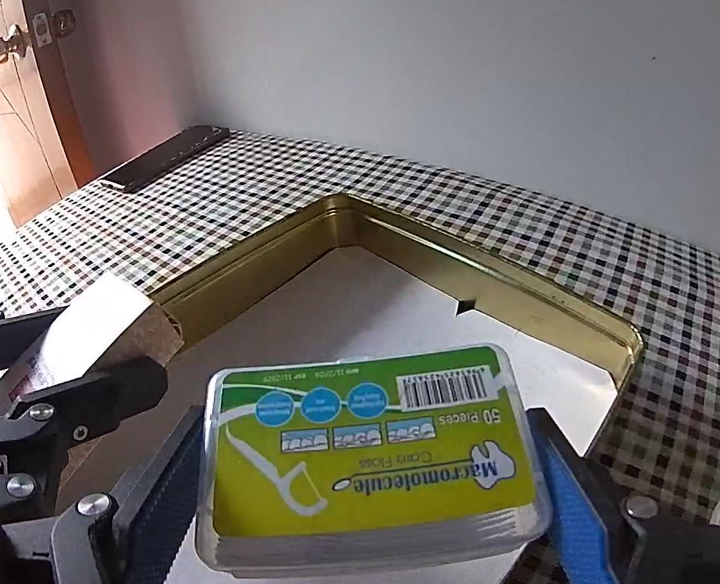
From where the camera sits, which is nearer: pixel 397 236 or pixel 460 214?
pixel 397 236

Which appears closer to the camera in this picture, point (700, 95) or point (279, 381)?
point (279, 381)

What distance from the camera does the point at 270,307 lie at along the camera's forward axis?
264 mm

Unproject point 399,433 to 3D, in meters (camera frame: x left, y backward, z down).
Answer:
(-0.009, -0.099, 0.032)

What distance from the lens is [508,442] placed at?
96mm

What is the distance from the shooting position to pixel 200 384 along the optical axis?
221 millimetres

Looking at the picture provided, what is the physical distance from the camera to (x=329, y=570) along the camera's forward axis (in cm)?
8.6

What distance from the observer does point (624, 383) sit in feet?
0.531

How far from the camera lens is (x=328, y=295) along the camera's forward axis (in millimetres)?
267

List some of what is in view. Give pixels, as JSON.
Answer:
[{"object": "brass knob", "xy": [8, 44]}]

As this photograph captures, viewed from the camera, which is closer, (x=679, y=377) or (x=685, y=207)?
(x=679, y=377)

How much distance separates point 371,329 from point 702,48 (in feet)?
0.967

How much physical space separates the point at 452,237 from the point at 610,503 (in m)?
0.177

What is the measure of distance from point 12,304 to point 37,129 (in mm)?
574

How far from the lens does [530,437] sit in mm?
97

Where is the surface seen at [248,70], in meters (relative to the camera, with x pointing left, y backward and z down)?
(0.127, -0.464, -0.251)

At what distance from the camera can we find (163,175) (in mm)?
484

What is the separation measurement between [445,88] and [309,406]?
13.04 inches
